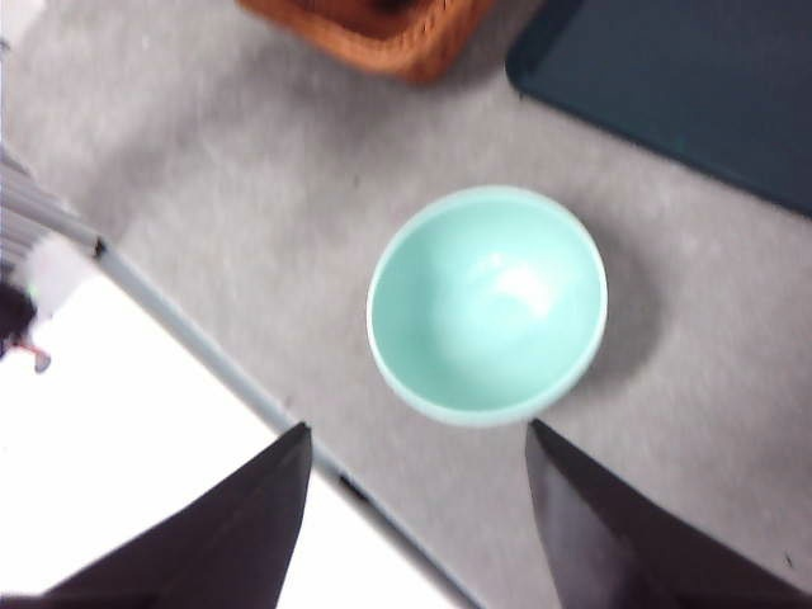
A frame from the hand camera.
Question: Distance the end effector must still advance to come level with the basket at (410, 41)? Measure in centimetres. No need to be exact. Format: JSON
Answer: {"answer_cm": 26}

Question: Using the camera on my hand, how far up or down is the basket from where I point? Measure in centimetres. No need to be exact. Format: JSON Use signs: + is down.
Answer: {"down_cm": -9}

Question: What is the separation between the fingertips and the teal bowl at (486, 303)? Measure in centimetres. No need to be exact. Format: JSON
Answer: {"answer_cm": 22}

